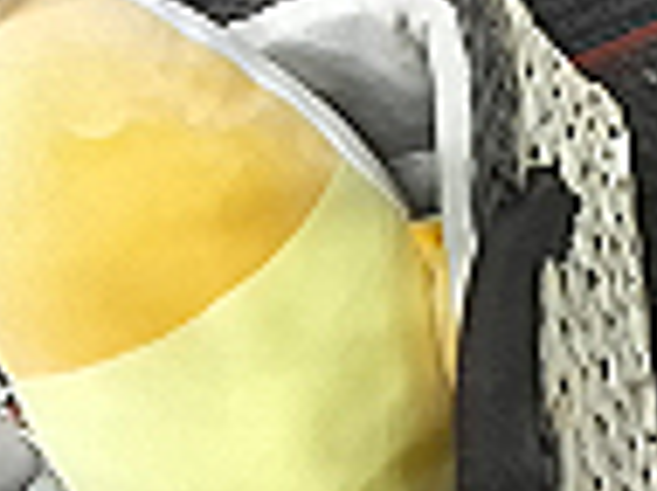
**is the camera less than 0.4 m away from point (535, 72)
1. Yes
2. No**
1

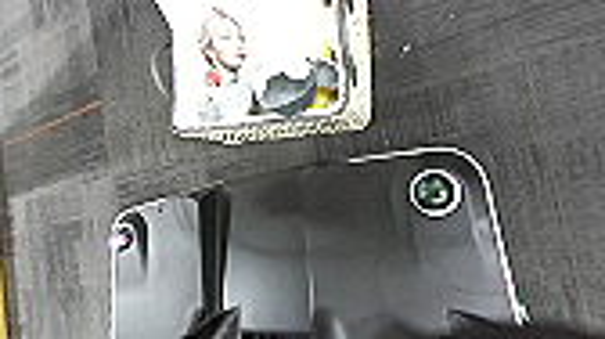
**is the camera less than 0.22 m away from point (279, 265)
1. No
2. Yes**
1

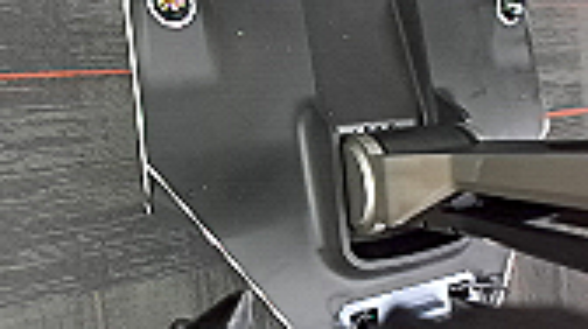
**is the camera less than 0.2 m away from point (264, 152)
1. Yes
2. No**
2

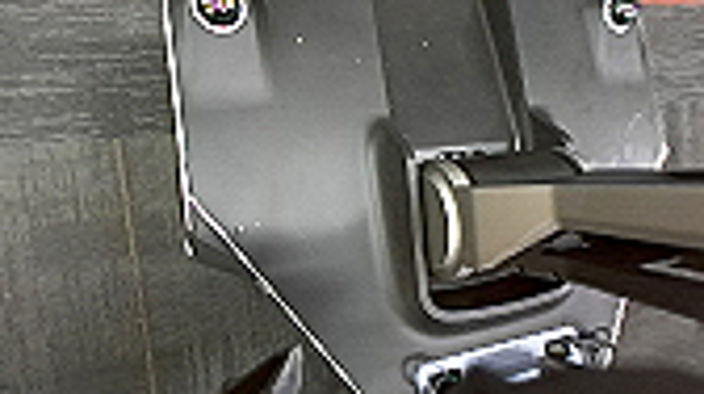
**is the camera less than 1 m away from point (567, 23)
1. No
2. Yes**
2

